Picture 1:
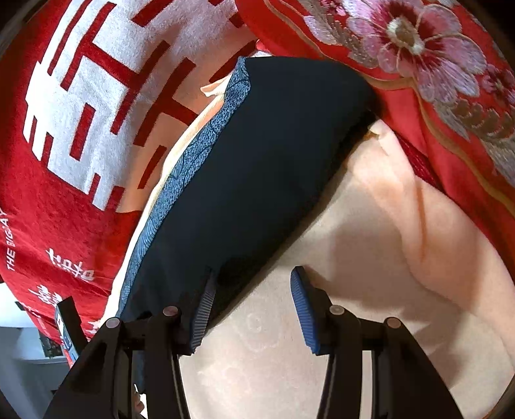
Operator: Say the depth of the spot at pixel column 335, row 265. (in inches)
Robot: 4.8 inches.
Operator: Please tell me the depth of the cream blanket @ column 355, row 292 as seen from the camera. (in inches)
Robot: 4.3 inches.
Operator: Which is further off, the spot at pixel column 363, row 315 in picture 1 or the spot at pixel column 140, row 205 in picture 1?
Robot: The spot at pixel column 140, row 205 in picture 1.
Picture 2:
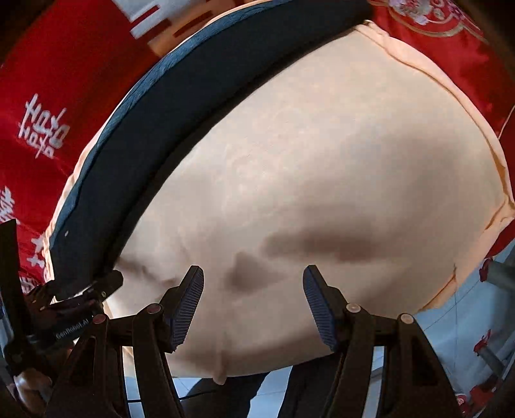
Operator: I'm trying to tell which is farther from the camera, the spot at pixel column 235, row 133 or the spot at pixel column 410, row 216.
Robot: The spot at pixel column 235, row 133.
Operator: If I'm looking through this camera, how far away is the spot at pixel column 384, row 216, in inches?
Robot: 5.3 inches.
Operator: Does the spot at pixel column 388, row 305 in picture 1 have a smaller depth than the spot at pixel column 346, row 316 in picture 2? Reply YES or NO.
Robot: NO.
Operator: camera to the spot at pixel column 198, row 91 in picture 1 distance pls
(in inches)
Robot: 8.0 inches.
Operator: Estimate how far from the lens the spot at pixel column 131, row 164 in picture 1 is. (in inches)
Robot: 8.8 inches.
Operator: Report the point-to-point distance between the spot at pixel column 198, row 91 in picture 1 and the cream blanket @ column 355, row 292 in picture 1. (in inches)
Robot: 9.9 inches.
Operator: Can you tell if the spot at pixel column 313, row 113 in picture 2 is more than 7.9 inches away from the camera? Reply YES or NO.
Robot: NO.
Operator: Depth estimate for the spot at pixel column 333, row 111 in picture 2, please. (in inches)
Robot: 5.8 inches.
